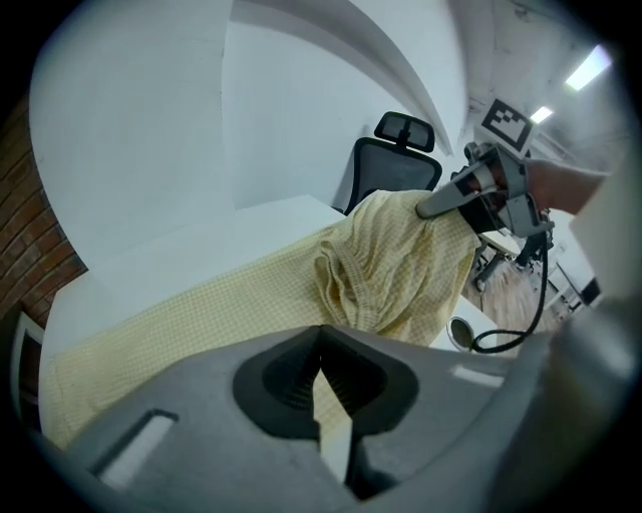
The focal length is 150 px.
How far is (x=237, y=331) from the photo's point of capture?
0.446ft

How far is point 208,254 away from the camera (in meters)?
0.219

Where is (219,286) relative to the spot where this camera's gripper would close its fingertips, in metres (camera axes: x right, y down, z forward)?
(-0.138, -0.010, 0.062)

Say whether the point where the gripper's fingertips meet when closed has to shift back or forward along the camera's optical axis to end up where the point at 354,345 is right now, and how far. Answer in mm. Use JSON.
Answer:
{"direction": "back", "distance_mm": 34}

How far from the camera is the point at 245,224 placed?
0.305 metres

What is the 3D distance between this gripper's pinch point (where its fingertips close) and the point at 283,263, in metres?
0.129

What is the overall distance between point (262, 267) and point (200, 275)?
95 mm

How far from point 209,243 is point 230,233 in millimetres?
46

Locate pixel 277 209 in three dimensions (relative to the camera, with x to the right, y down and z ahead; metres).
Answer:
(-0.108, -0.111, 0.373)

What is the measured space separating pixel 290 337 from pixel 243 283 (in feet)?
0.412

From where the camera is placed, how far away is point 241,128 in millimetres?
368

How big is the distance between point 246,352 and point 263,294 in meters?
0.111

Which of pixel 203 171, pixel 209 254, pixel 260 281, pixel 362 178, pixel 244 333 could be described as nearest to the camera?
pixel 244 333

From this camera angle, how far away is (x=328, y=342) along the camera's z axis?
91 millimetres

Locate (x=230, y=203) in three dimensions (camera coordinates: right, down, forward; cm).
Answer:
(-22.3, -12.2, 33.6)

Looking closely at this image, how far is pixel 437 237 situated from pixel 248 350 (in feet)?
0.704

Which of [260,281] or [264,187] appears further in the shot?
[264,187]

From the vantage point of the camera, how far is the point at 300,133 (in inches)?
20.20

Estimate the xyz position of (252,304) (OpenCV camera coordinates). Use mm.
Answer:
(-78, 60, 163)

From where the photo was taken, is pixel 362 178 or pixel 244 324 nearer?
pixel 244 324

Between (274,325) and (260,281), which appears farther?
(260,281)

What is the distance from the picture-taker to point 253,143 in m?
0.425

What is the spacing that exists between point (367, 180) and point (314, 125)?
0.432m

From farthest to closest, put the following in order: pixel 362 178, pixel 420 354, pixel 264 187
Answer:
pixel 362 178 → pixel 264 187 → pixel 420 354

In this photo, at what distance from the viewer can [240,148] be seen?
0.406m

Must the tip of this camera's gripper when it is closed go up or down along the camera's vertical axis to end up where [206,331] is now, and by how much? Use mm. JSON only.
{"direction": "down", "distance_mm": 31}

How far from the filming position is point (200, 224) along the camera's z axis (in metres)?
0.292
